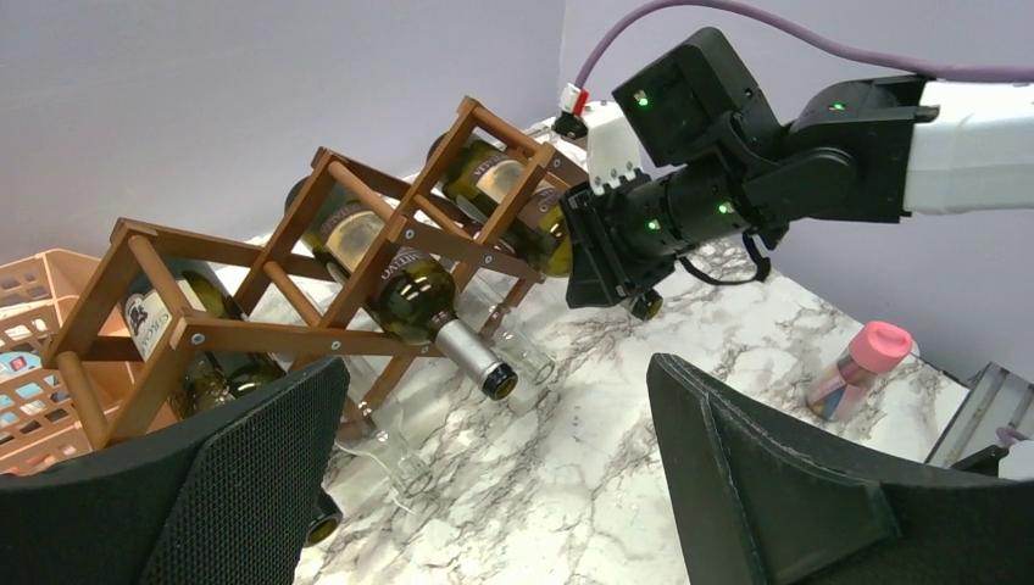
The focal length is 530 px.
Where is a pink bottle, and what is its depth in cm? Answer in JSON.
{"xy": [877, 350], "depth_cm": 48.0}
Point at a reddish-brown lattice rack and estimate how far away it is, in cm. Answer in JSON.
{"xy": [142, 240], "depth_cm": 36.9}
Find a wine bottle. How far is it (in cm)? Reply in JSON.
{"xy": [411, 301], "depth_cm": 42.4}
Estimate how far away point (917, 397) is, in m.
0.59
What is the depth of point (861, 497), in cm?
6.0
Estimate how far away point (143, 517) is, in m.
0.07
